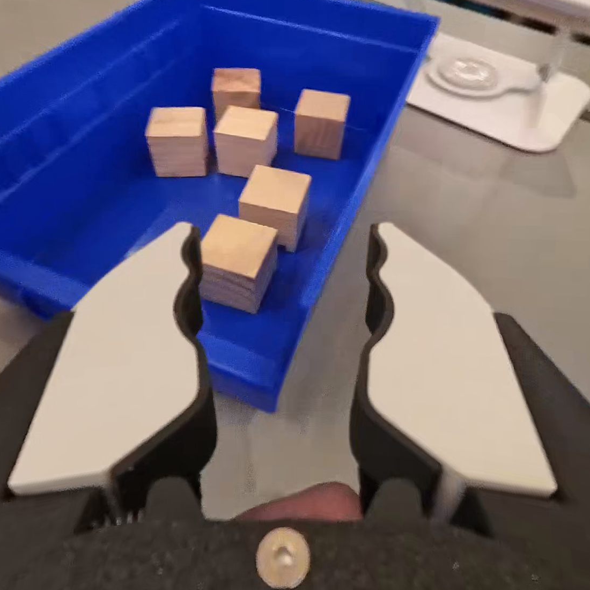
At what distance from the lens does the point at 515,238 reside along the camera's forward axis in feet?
1.047

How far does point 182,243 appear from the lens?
11.2 centimetres

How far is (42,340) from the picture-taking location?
84mm

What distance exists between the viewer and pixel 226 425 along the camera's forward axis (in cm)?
23.2

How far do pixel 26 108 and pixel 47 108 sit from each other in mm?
14

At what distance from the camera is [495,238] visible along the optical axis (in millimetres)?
318

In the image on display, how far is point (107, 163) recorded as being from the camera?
318 mm

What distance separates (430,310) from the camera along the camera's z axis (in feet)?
0.304

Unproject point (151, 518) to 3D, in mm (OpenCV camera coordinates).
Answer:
(-18, 28, 59)

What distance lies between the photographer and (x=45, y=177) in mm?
273

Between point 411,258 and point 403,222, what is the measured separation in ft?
0.743

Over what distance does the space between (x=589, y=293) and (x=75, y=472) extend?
12.78 inches

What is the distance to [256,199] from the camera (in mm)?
271

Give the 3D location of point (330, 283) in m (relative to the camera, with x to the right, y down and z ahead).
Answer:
(0.024, -0.010, 0.287)

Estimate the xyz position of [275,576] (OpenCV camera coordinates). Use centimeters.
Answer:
(-0.2, 3.2, 5.4)
